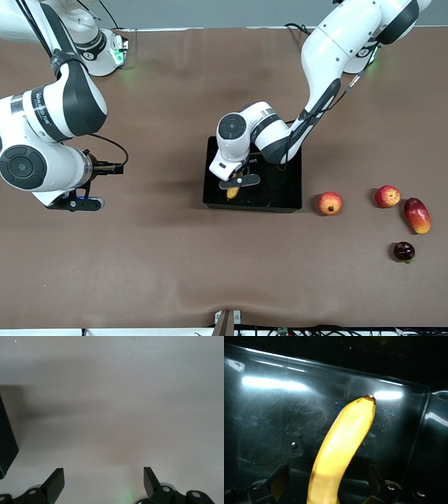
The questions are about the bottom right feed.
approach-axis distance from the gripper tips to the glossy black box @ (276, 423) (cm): 1.7
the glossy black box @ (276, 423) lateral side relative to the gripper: left
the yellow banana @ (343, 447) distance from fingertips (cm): 5.0
